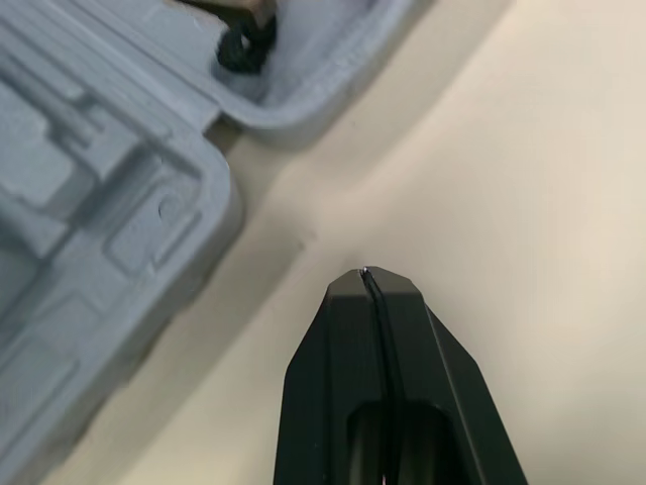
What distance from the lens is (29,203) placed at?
0.111 m

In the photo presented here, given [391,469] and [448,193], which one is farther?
[448,193]

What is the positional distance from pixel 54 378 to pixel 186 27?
0.105 meters

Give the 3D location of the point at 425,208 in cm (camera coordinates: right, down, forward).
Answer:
(3.0, -1.1, 11.7)

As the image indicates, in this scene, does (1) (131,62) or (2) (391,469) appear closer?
(2) (391,469)

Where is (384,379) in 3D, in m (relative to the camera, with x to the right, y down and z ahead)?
(0.009, 0.021, 0.061)

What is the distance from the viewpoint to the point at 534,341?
0.106m

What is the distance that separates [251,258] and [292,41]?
0.212ft

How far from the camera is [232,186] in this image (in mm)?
103

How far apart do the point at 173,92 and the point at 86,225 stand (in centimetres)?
4.5

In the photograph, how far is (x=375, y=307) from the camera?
7.3 centimetres

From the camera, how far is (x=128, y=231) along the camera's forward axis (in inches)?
4.40

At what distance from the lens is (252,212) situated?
118mm

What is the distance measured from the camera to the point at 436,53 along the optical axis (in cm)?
12.2

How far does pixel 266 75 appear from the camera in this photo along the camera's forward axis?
114 mm

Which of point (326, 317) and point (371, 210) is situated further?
point (371, 210)

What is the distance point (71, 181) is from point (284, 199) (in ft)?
0.197

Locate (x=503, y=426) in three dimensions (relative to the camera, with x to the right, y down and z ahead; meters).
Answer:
(0.026, 0.027, 0.058)

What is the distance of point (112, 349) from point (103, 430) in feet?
0.101

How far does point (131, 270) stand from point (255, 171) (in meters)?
0.045

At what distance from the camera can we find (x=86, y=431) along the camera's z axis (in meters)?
0.109
